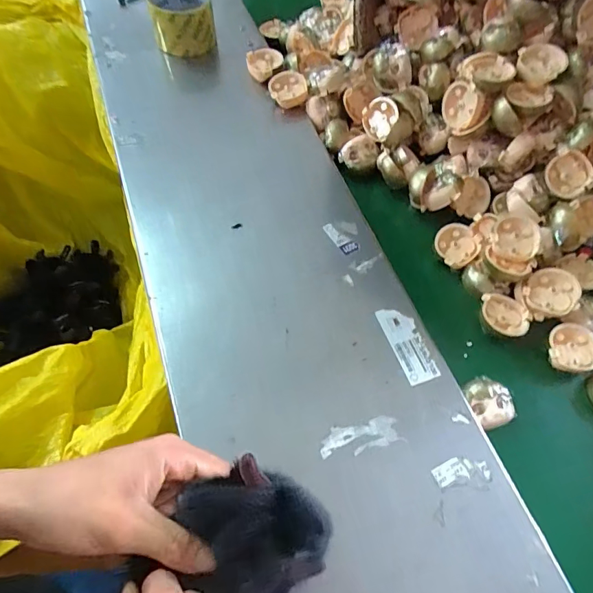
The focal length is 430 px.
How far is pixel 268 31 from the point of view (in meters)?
0.70

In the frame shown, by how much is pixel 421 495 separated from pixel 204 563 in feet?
0.56

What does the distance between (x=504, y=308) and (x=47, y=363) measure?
0.52 metres

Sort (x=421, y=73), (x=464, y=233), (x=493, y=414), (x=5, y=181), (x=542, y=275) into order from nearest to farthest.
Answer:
1. (x=493, y=414)
2. (x=542, y=275)
3. (x=464, y=233)
4. (x=421, y=73)
5. (x=5, y=181)

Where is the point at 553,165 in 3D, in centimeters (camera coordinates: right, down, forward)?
(27.8, -14.2, 45.8)

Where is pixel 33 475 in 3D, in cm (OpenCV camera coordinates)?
(-15.4, 10.6, 26.3)

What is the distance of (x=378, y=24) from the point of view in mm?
546

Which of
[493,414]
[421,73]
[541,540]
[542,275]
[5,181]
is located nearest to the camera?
[541,540]

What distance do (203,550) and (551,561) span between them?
0.842ft

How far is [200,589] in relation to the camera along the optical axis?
9.66 inches

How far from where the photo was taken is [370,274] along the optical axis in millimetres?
439

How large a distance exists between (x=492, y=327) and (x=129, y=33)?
61.9 centimetres

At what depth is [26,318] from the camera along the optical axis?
0.77 metres

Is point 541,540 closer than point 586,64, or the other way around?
point 541,540

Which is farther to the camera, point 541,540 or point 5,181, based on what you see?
point 5,181

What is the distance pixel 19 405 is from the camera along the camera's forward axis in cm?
48.4

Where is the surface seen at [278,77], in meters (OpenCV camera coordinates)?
(-0.022, -0.280, 0.565)

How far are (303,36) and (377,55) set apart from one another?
0.16 meters

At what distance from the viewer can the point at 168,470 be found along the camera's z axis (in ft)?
0.91

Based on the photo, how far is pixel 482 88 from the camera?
0.47 m

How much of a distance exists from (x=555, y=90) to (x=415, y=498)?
0.44 metres

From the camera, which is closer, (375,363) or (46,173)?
(375,363)

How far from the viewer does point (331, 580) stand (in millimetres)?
309
